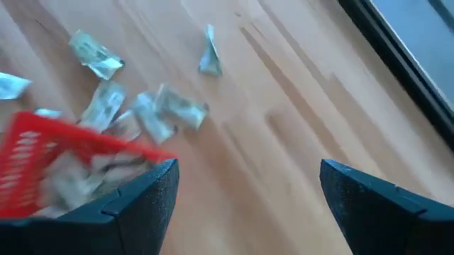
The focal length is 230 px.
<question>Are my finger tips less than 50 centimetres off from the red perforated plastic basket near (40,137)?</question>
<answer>yep</answer>
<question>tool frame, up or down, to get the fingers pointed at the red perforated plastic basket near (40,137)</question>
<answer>down</answer>
